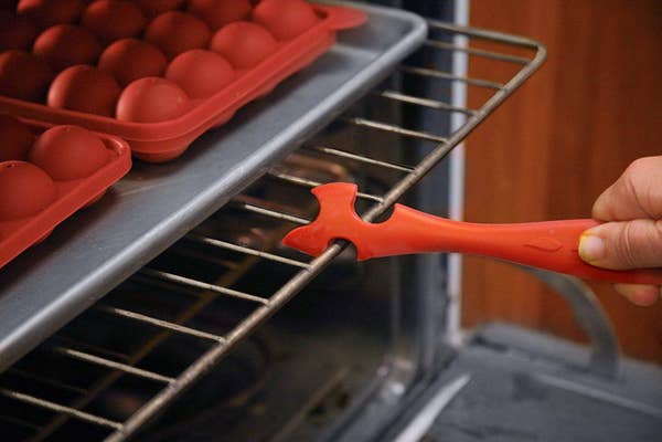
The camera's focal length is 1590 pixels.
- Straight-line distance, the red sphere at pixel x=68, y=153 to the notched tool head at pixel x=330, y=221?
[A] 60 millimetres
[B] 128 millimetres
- B
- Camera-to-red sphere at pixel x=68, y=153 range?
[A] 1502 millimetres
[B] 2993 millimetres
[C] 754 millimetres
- C
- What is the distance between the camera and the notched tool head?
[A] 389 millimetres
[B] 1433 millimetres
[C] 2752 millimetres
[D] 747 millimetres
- D
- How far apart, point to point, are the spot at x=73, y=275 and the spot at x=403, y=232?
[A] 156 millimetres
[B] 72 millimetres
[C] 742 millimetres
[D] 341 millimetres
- A
